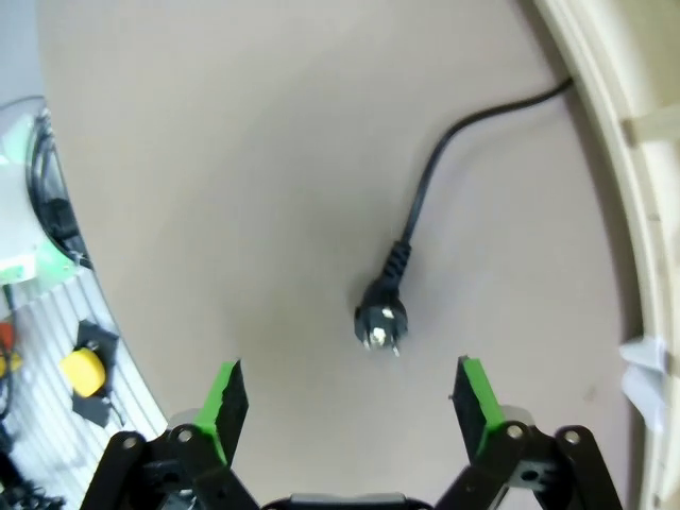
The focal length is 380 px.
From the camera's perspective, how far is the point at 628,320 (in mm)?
279

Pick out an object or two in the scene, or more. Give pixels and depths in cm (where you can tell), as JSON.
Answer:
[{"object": "round black plug", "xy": [381, 320], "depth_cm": 24.2}, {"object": "cable", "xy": [425, 175]}]

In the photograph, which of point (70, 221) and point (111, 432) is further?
point (111, 432)

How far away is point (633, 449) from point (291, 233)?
1.419ft

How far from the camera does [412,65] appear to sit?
0.252 meters

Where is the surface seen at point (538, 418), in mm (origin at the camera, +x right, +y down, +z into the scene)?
(176, 137, 292)

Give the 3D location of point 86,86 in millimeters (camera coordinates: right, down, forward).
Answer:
(-214, -149, 248)

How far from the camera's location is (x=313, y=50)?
25.1cm

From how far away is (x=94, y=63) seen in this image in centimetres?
24.5

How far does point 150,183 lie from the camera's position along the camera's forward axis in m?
0.262

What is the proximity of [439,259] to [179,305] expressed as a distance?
0.649 ft

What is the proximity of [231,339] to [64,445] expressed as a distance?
472 millimetres

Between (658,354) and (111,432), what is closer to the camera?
(658,354)

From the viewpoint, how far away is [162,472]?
0.085 metres

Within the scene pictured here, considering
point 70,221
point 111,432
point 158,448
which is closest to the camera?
point 158,448

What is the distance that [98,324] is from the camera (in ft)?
1.393

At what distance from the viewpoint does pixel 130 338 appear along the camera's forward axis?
0.909ft

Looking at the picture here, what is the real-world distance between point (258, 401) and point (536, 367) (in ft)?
0.751
